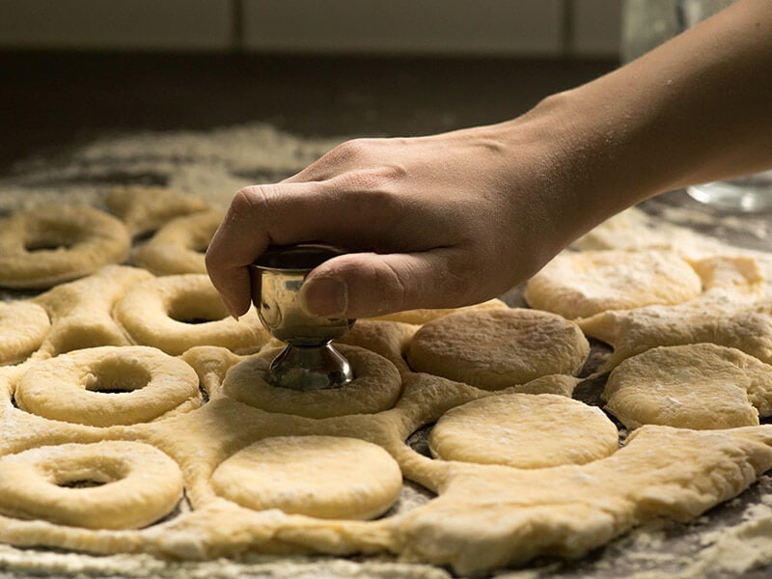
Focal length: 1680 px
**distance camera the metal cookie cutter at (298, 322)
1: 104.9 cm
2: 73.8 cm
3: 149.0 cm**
2

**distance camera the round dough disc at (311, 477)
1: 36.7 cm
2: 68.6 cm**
2

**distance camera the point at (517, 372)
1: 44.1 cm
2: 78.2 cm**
2

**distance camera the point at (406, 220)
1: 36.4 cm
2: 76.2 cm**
2

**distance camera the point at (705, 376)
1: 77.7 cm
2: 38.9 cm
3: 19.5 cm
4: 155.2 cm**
1

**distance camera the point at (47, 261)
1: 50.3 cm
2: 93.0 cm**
2

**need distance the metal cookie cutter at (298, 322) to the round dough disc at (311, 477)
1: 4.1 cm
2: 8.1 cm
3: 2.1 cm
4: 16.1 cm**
2

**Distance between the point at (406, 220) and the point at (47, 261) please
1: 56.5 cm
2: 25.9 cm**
2

